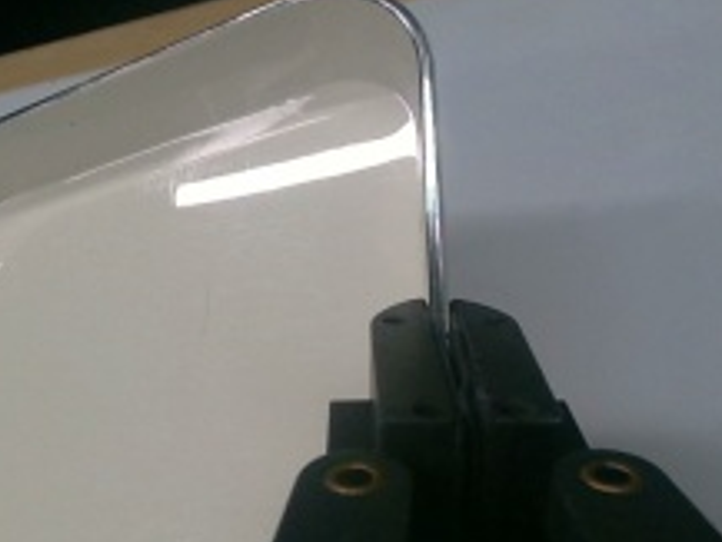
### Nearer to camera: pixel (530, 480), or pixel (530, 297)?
pixel (530, 480)

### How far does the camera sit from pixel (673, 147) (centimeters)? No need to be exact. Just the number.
23

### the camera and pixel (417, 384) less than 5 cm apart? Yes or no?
no

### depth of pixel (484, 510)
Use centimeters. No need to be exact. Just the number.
8

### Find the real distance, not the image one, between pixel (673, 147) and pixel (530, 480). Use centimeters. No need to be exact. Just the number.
18

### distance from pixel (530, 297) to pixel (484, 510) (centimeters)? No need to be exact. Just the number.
14

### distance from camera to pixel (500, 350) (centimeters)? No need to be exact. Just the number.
9

